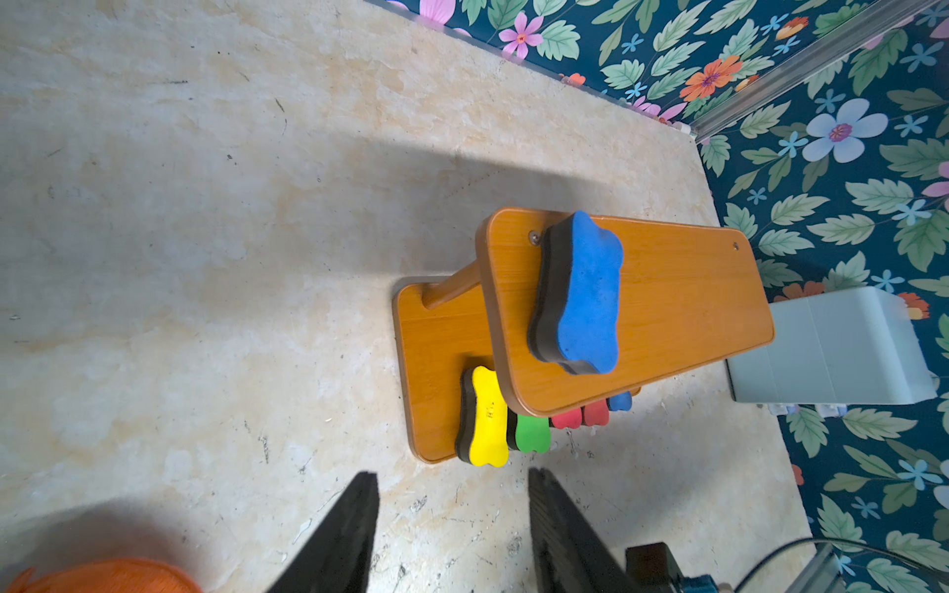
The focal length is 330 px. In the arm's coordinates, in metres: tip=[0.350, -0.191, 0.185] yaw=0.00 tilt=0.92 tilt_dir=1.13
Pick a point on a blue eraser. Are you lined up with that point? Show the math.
Blue eraser: pixel (584, 292)
Where the gripper would land if lowered vertically: (342, 447)
Error right in the image ≈ 0.069 m
Error up in the image ≈ 0.069 m
Image right, in the arm's axes = (cos(yaw), sin(yaw)) = (cos(0.00), sin(0.00)) = (1.000, 0.000)
Image up, in the arm's axes = (-sin(yaw), cos(yaw)) = (0.000, 1.000)
Move = error right × image right + error up × image up = 0.069 × (1.000, 0.000) + 0.069 × (0.000, 1.000) = (0.069, 0.069) m
Goal = tip + move = (0.350, -0.191) + (0.069, 0.069) = (0.419, -0.122) m
Length of the move = √(0.069² + 0.069²) = 0.098 m
Lined up (within 0.02 m)? 0.098 ≥ 0.02, so no
